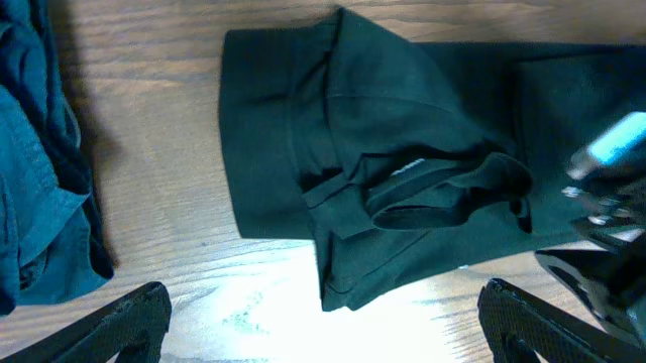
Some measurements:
Can you measure the surface at (x=356, y=283) to the surface at (x=459, y=208)? (in cm) 11 centimeters
Please report the distance between the lens and the surface at (x=356, y=283). (in cm) 27 centimeters
What is the distance between the surface at (x=434, y=195) and the surface at (x=137, y=15), measured point to point? (in cm) 30 centimeters
Tell me how far into the scene the surface at (x=434, y=195) sits, measured from the camera. (in cm) 29 centimeters
What's the camera's distance to the surface at (x=229, y=111)? (in cm) 28 centimeters
